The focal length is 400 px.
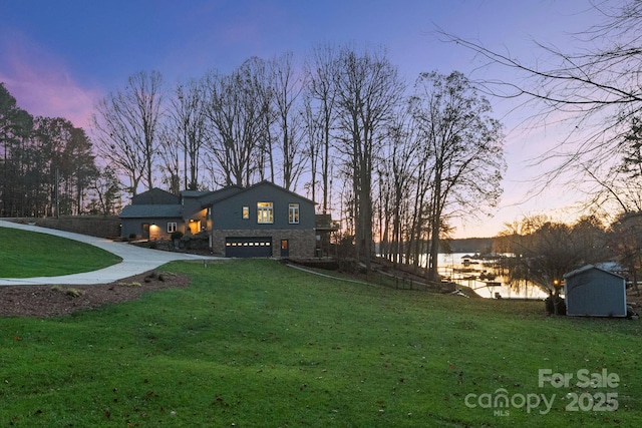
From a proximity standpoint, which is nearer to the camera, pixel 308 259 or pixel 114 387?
pixel 114 387

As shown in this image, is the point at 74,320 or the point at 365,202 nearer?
the point at 74,320

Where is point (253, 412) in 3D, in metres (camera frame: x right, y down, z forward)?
(-0.93, 2.72, 5.45)

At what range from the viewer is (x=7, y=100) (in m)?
47.2

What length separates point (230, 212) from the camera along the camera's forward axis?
33.8 metres

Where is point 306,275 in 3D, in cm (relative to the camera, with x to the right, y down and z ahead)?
(-100, 420, 2733)

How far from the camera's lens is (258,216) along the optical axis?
34.4 m

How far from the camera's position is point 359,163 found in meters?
34.8

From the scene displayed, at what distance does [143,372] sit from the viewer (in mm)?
6555

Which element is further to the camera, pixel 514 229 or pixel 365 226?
pixel 514 229

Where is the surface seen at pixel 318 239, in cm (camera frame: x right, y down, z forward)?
(-24, 235, 3738)

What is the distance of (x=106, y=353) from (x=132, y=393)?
2.21 metres

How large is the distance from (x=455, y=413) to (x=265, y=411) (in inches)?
107

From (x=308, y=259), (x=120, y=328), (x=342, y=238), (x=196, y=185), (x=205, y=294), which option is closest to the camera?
(x=120, y=328)

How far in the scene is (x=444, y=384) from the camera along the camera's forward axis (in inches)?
275

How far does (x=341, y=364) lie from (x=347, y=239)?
30.6m

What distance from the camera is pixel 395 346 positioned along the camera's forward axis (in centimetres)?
976

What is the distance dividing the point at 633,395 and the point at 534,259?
55.2 feet

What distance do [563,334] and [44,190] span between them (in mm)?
60106

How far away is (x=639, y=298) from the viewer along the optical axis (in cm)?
2825

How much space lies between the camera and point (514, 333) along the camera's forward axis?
496 inches

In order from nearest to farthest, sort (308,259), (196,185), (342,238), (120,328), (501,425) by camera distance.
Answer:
1. (501,425)
2. (120,328)
3. (308,259)
4. (342,238)
5. (196,185)

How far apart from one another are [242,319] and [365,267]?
23.0m
